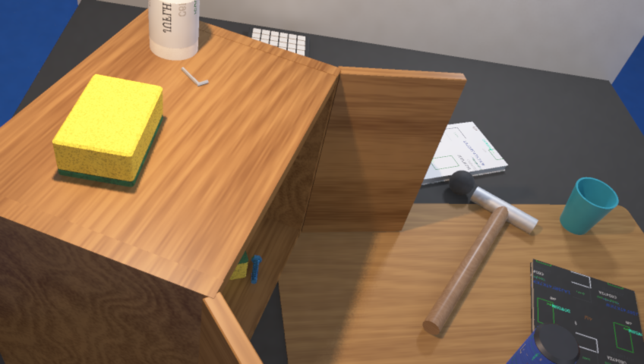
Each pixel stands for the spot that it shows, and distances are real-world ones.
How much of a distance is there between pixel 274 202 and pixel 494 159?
454mm

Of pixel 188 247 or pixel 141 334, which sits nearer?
pixel 188 247

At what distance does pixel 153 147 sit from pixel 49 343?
226 millimetres

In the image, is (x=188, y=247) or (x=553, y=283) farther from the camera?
(x=553, y=283)

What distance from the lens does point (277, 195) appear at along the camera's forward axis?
31.63 inches

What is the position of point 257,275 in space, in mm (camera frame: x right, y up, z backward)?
(-86, -124, -758)

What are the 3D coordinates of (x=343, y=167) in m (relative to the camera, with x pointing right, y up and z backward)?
(0.029, 0.019, -0.768)

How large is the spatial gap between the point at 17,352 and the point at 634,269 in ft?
2.931

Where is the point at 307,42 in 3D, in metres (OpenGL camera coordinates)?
(-0.030, 0.298, -1.216)

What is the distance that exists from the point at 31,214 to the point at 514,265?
0.698 meters

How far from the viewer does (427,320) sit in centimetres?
76.1

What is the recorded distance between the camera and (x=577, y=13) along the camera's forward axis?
1.241 metres

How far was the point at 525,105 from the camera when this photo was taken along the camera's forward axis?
1.224 meters

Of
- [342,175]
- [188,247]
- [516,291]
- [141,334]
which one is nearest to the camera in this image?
[188,247]

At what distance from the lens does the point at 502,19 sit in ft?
4.097

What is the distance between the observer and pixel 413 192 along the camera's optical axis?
2.721ft

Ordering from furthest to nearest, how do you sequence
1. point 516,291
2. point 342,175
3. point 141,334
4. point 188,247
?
point 516,291 > point 342,175 > point 141,334 > point 188,247

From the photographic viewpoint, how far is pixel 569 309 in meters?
0.835

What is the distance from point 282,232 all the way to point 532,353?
36.9 cm

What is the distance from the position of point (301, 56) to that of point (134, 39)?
0.185 meters

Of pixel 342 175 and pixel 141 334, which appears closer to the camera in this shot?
pixel 141 334

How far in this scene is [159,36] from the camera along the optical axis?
59.3 cm

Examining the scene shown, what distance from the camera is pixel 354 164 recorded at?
76.7 centimetres
